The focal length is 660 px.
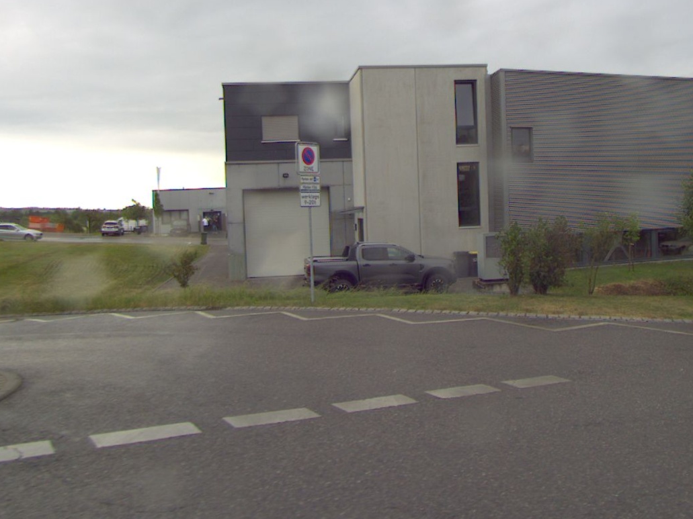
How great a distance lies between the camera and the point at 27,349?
9.16 m

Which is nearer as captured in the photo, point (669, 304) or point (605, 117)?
point (669, 304)

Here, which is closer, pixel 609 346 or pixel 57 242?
pixel 609 346

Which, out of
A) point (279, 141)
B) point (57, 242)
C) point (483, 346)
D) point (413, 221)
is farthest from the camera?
point (57, 242)

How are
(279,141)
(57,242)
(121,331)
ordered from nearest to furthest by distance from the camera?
(121,331)
(279,141)
(57,242)

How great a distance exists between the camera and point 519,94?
27.5 m

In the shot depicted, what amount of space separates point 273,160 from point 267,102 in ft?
8.57

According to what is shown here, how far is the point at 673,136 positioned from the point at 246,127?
1998cm

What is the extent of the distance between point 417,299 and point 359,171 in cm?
1519

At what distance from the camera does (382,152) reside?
91.5 feet

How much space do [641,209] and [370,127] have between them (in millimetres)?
13130

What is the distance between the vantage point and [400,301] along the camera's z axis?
13.5m

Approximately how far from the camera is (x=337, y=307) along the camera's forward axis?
12.7 m

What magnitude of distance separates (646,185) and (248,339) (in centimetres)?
2661

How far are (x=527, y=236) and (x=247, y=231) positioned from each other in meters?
18.2

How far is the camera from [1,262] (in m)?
37.6

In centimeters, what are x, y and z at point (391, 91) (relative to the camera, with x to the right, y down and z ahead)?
(192, -683, 2773)

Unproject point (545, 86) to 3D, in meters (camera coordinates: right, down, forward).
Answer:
(8.52, -7.10, 28.06)

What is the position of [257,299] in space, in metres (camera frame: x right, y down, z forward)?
(-1.94, 0.84, 14.58)

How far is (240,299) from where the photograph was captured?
48.4 ft

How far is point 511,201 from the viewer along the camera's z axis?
2771cm

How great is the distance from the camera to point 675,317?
11.1 meters
